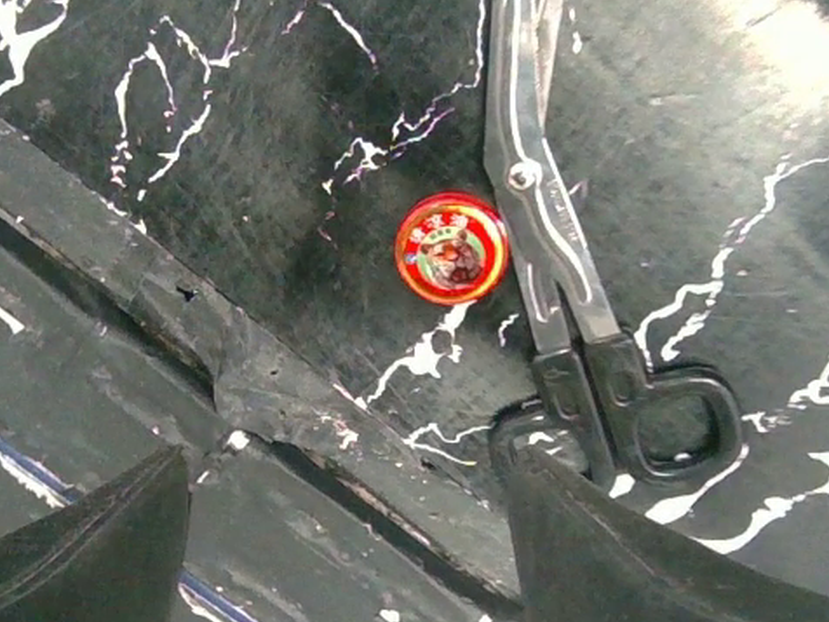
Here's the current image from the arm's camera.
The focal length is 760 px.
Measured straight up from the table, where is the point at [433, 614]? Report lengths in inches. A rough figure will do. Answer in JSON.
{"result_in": 0}
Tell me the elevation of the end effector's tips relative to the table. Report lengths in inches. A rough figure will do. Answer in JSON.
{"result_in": 2}
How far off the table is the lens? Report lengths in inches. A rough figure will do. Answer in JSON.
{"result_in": 7}
